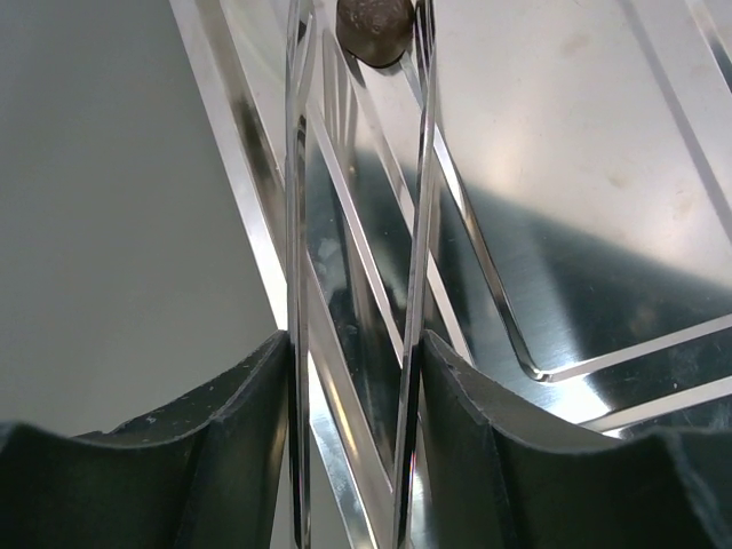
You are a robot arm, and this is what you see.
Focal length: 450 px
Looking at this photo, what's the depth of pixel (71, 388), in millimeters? 205
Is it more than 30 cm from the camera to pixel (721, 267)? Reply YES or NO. NO
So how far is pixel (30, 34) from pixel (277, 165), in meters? 0.151
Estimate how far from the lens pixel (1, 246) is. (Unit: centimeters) 21.7
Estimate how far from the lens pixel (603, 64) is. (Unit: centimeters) 17.2
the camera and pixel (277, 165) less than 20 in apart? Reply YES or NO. YES
